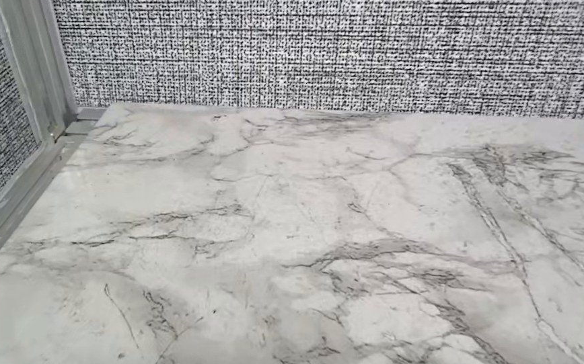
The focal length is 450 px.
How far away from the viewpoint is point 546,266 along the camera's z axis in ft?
0.991

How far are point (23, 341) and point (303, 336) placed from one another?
0.507 ft

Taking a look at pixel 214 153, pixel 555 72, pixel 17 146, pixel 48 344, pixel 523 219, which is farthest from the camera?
pixel 555 72

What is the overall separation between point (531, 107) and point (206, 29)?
1.074ft

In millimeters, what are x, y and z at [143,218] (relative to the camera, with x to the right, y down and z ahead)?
(-108, 25, 314)

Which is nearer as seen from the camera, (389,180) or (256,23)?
(389,180)

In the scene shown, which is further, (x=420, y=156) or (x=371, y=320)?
(x=420, y=156)

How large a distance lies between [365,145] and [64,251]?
0.831 feet

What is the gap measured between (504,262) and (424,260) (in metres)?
0.049

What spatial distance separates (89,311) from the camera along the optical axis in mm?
248

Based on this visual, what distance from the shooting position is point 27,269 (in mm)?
270

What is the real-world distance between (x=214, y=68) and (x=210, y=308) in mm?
278

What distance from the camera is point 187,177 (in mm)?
355

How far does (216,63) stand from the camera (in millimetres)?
465

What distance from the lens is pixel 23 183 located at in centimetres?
40.9

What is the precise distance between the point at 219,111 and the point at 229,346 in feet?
0.842

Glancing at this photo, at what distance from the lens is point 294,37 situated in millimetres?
455

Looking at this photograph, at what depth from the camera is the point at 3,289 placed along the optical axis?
0.838 ft

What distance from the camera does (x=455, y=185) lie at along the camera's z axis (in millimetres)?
364

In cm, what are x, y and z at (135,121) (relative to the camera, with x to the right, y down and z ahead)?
(-15.3, -5.5, 42.3)

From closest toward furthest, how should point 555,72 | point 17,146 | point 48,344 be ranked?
point 48,344 → point 17,146 → point 555,72

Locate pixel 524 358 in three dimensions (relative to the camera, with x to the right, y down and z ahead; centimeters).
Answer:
(11.7, 8.5, 25.0)

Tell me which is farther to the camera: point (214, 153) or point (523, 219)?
point (214, 153)
